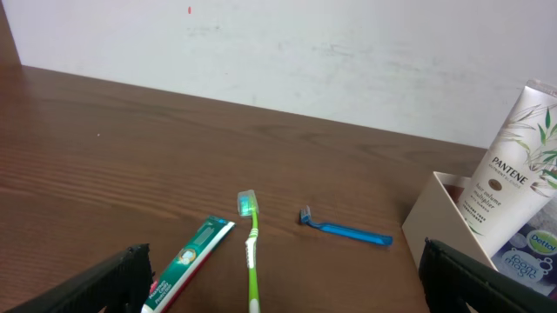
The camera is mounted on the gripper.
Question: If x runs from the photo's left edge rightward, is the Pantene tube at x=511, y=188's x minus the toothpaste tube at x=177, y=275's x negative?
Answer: no

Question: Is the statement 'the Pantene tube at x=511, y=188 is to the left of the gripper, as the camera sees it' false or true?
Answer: false

